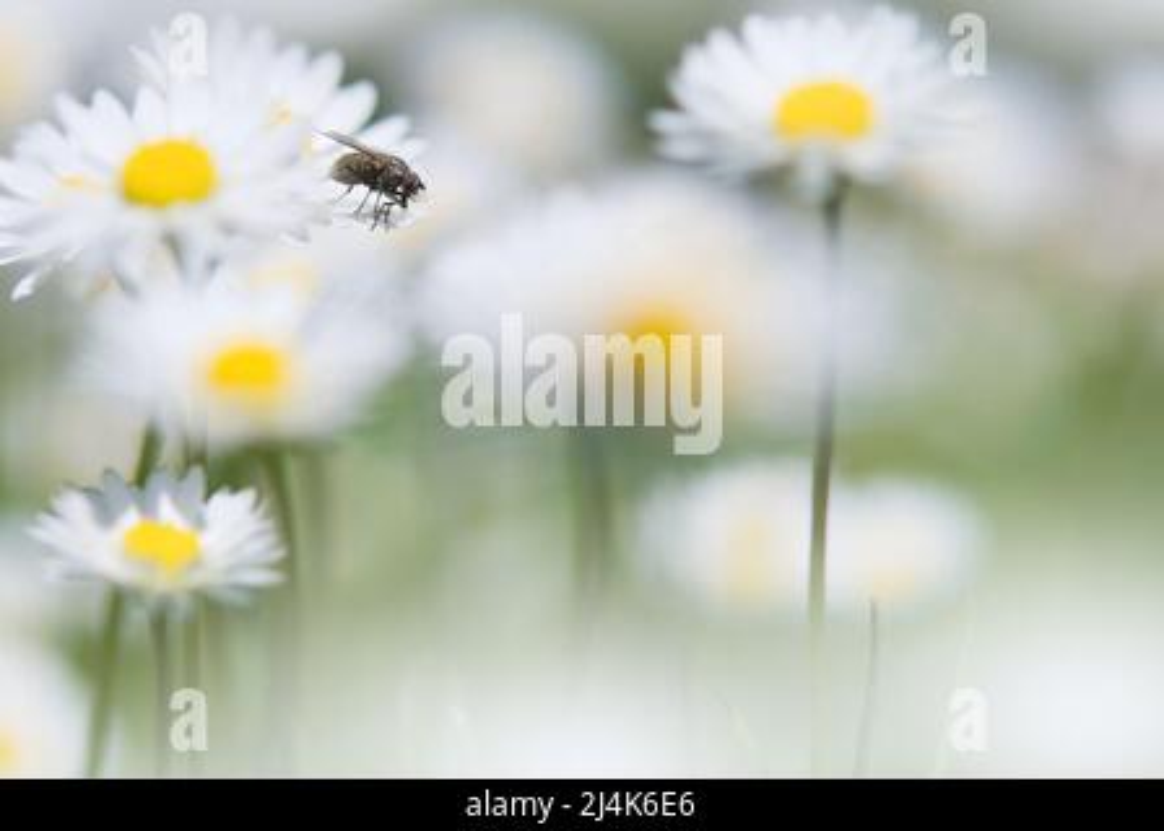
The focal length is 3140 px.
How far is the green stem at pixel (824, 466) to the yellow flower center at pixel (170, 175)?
2.0 inches.
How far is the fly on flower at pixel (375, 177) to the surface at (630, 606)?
1.5 inches.
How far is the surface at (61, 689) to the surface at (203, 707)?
0.5 inches.
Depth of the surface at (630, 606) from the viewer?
9.2 inches.
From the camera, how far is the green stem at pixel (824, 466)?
9.0 inches.
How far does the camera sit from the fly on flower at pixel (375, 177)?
8.9 inches.
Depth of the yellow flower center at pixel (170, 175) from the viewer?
8.6 inches.
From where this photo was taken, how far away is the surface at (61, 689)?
9.1 inches.
